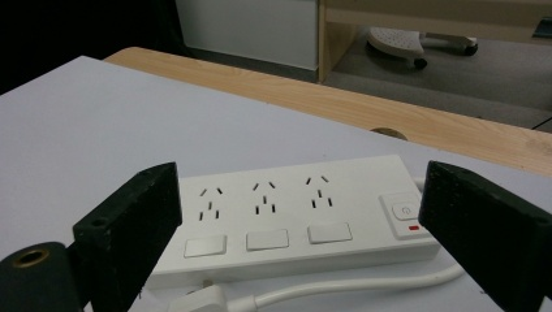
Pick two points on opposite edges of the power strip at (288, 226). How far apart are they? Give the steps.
Actual size ~ 8.5 cm
Edge pixels: (282, 168), (293, 273)
Apparent size = sqrt((293 - 282)**2 + (273 - 168)**2) = 106 px
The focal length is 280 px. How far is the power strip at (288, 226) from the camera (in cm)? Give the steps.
Distance from the camera = focal length * actual size / apparent size = 280 * 8.5 / 106 = 22.5 cm
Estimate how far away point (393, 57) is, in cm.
166.4
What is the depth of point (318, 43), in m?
1.40
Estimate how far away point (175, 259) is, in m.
0.20
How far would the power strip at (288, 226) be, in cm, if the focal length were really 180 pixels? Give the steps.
Distance from the camera = focal length * actual size / apparent size = 180 * 8.5 / 106 = 14.4 cm
